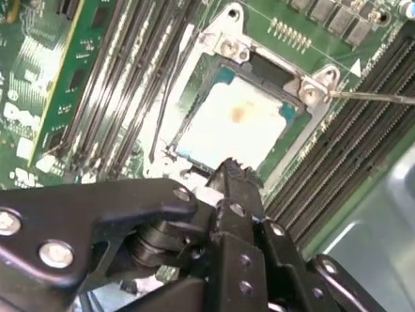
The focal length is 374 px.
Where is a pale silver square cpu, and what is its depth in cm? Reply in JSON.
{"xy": [233, 124], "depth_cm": 19.1}
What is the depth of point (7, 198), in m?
0.075
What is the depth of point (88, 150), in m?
0.205
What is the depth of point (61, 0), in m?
0.161
